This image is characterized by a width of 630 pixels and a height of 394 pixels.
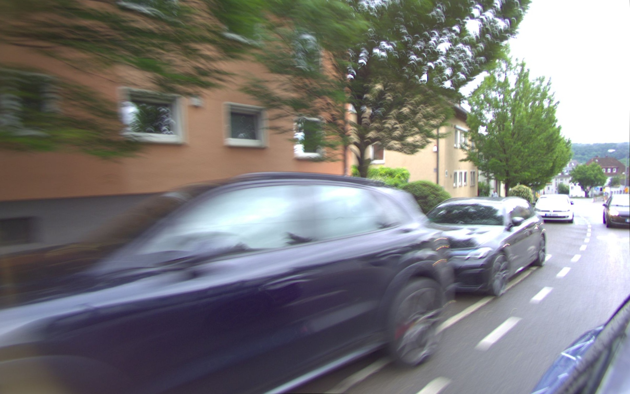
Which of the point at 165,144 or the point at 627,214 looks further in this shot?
the point at 627,214

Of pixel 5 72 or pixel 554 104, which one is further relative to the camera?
pixel 554 104

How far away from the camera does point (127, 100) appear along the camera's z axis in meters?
5.35

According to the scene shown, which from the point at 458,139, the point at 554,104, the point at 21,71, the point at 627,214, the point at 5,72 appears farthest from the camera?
the point at 458,139

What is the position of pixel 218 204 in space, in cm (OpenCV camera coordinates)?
(-59, 7, 206)

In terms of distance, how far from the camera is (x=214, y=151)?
887 centimetres

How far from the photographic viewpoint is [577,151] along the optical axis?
28581 millimetres

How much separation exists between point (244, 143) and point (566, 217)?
16.7 meters

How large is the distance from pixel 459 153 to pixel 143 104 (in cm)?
2238

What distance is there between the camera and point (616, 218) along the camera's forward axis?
14.3 m

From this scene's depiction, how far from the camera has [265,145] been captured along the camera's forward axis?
10031 mm

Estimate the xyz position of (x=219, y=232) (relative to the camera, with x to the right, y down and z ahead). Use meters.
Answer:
(-0.98, 0.40, 3.48)

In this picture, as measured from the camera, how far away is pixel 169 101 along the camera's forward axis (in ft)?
14.4

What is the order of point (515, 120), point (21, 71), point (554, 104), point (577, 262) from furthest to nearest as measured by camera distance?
1. point (515, 120)
2. point (554, 104)
3. point (577, 262)
4. point (21, 71)

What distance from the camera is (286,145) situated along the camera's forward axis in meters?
10.5

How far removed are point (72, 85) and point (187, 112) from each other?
4850 mm

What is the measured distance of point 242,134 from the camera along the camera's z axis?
31.7 ft

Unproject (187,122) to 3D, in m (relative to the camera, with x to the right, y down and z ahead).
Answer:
(-3.17, -1.75, 8.36)

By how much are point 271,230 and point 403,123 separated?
19.1 ft

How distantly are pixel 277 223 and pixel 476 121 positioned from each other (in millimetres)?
18563

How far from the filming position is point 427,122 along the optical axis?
7768 mm

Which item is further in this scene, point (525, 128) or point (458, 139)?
point (458, 139)

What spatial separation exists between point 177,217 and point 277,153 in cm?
858
